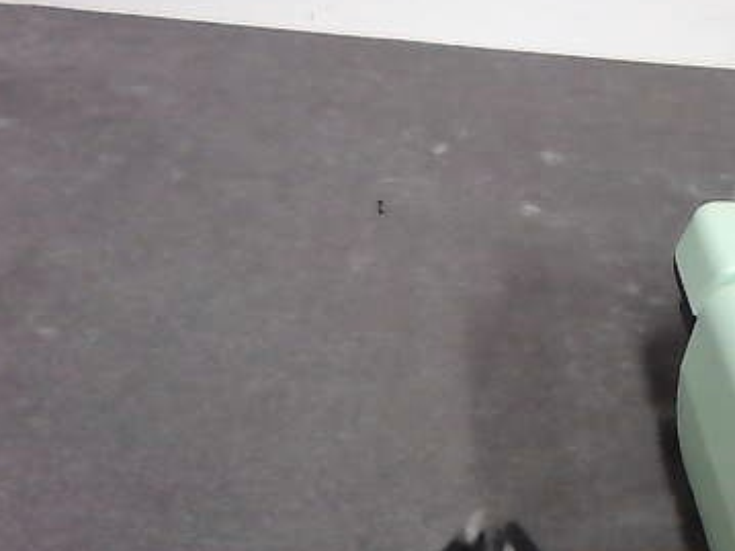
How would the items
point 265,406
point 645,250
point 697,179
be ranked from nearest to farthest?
point 265,406
point 645,250
point 697,179

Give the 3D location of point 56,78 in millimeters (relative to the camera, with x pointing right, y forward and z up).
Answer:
(-183, 597, 116)

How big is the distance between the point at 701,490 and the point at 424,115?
354 millimetres

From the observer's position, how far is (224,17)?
0.706 meters

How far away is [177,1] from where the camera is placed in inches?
27.69

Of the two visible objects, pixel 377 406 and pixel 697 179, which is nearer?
pixel 377 406

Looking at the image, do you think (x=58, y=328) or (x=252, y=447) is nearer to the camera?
(x=252, y=447)

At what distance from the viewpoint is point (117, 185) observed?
0.472 m

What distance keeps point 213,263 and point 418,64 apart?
0.301m

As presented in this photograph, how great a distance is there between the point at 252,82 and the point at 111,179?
15.8cm

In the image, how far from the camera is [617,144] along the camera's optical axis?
0.548 metres

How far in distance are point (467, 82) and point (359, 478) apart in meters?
0.390

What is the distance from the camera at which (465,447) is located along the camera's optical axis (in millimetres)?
310

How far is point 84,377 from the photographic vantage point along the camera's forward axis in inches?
13.41

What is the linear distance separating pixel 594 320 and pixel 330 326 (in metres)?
0.110

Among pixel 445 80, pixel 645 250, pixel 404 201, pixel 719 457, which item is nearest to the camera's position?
pixel 719 457

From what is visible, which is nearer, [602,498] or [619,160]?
[602,498]

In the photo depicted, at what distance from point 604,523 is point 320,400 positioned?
0.109 m

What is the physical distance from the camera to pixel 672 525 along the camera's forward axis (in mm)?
279

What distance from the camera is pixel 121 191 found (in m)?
0.468

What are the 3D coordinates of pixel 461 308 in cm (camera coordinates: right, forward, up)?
(3.9, 38.6, -1.4)

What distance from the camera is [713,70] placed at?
2.223 feet

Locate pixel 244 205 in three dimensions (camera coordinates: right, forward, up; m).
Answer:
(-0.058, 0.460, 0.033)
